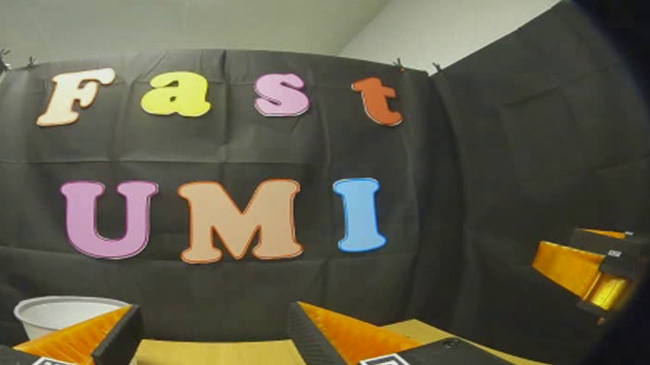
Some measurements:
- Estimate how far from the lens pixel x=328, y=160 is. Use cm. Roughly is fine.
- 84 centimetres.
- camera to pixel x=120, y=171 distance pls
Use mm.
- 625 millimetres.
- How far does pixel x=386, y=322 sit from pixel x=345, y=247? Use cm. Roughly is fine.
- 30 centimetres.
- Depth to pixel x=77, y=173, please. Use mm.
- 573 millimetres.
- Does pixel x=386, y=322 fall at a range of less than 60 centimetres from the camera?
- No.
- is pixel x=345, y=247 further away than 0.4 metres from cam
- Yes.
